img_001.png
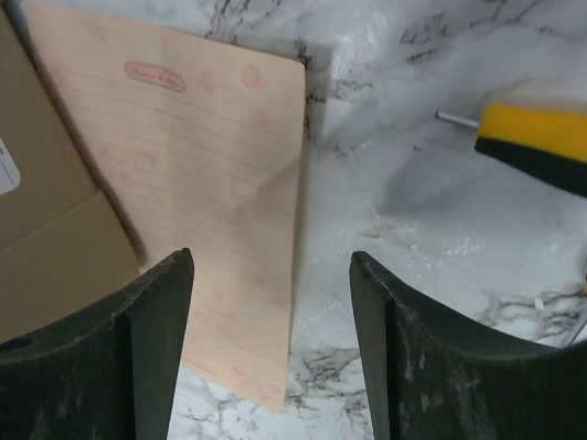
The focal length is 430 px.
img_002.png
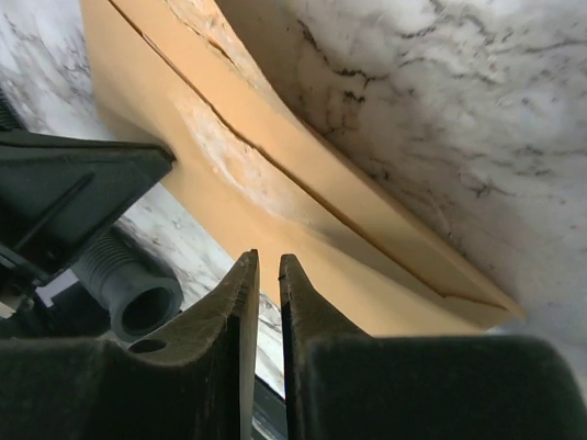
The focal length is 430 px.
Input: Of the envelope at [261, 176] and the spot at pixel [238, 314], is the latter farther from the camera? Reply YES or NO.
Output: NO
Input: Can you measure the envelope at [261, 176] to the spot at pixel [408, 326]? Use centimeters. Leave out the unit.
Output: 7.7
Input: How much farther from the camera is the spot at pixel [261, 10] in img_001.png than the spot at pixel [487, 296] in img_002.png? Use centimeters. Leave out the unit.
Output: 2.1
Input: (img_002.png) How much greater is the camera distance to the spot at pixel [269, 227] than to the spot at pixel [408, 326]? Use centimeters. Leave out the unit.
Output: 2.7
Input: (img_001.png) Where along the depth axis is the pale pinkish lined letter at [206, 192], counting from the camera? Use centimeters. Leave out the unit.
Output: 19.4
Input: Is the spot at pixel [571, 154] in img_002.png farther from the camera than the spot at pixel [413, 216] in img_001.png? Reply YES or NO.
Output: NO
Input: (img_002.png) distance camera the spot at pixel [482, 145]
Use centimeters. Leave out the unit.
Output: 10.0
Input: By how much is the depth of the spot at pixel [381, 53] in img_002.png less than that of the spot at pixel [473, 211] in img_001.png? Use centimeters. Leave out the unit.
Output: 4.0
